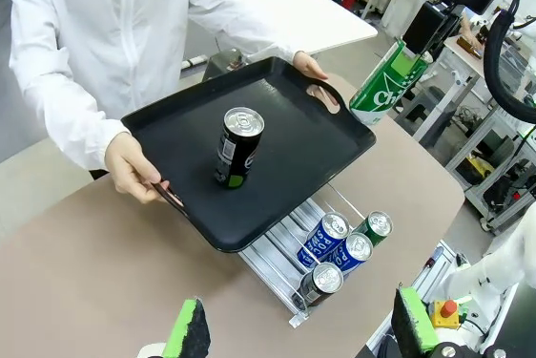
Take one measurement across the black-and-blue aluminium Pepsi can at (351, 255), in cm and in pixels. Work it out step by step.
Real size ≈ 4.7 cm
Endpoints: (341, 243), (360, 264)
Size in pixels = √((360 - 341)² + (264 - 243)²) = 28 px
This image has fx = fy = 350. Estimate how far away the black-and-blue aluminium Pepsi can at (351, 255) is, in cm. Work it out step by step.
Distance = focal length · real size / size in pixels = 350 · 4.7 / 28 = 58.8 cm
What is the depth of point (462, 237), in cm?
218.2
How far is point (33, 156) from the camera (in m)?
1.525
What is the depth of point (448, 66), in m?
3.349
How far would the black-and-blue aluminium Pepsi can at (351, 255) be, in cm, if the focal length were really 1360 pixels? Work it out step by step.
Distance = focal length · real size / size in pixels = 1360 · 4.7 / 28 = 228.3 cm
